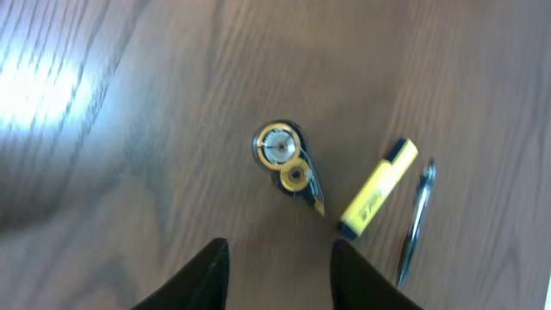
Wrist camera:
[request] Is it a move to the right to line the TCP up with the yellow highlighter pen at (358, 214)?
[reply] Yes
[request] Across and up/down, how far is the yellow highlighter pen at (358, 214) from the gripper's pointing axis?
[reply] It's 7.9 centimetres right and 9.9 centimetres down.
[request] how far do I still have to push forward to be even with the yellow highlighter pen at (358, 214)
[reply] About 14.8 centimetres, forward only.
